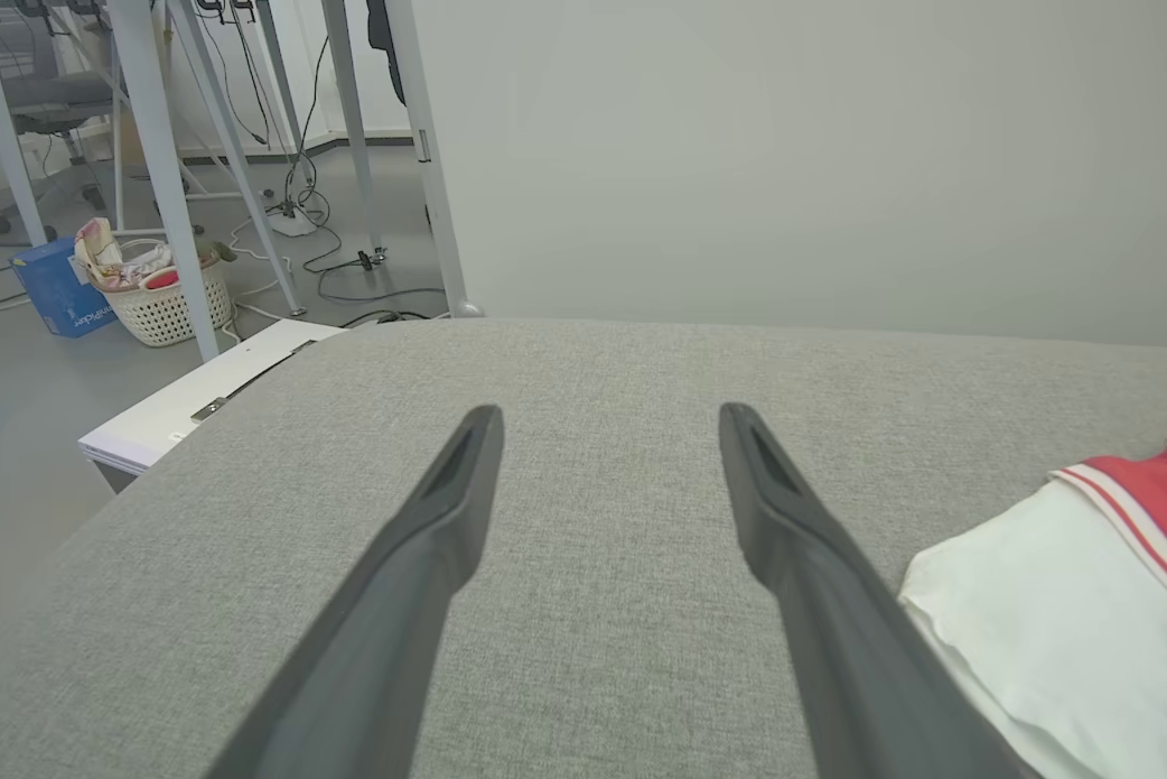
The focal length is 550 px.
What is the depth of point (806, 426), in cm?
28.5
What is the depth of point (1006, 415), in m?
0.287
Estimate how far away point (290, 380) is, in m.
0.383
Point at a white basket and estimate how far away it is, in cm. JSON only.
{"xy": [148, 309], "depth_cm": 115.9}
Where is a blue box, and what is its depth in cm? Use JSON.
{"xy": [74, 309], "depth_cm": 123.6}
